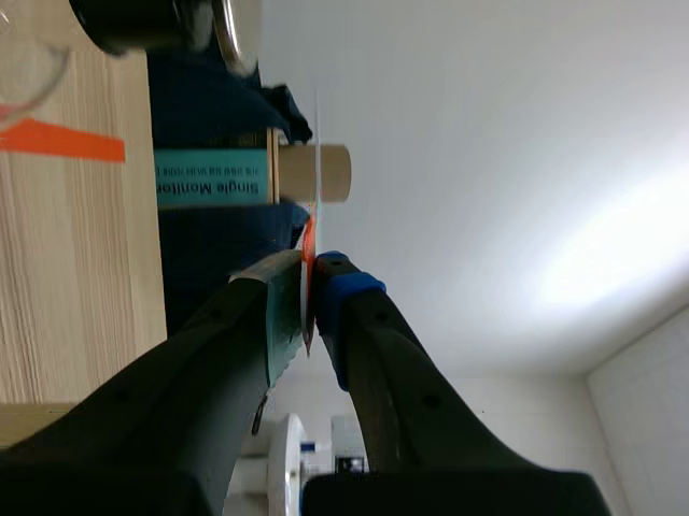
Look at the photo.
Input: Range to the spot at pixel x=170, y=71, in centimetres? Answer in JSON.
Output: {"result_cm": 44.7}
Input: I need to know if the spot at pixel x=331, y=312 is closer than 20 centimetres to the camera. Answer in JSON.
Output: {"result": true}
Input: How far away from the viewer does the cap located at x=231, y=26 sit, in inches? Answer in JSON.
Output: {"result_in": 4.0}
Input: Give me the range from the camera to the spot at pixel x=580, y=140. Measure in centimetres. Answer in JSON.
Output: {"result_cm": 104.5}
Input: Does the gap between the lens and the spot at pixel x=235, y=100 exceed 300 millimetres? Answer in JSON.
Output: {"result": true}
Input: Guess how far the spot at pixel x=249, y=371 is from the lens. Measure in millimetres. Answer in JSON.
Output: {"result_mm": 91}
